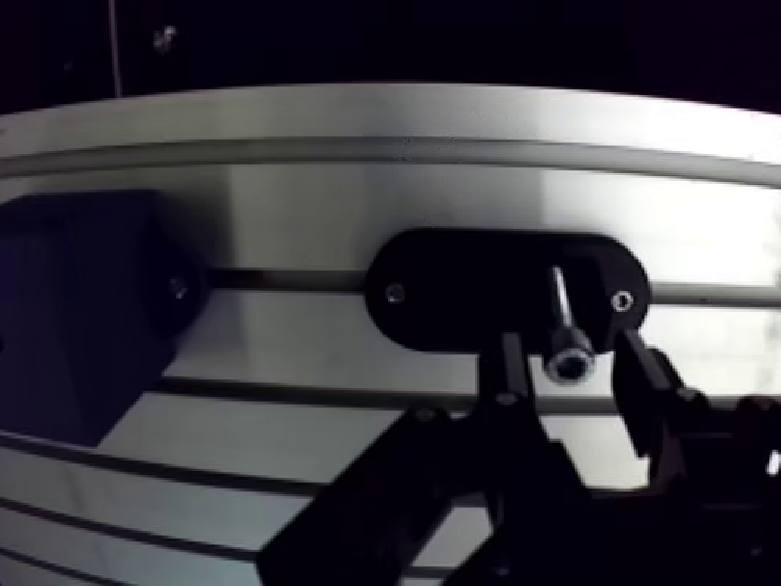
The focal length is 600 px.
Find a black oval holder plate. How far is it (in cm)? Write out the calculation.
Location: (446, 289)
Edge pixels: (365, 287), (648, 297)
Size in pixels = √((648 - 365)² + (297 - 287)²) = 283 px
True size ≈ 10.3 cm
Depth = focal length · true size / size in pixels = 600 · 10.3 / 283 = 21.8 cm
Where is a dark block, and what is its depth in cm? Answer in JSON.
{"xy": [52, 335], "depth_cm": 15.5}
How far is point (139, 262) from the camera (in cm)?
19.8
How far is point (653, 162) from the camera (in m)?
0.212
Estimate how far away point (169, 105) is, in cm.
20.0
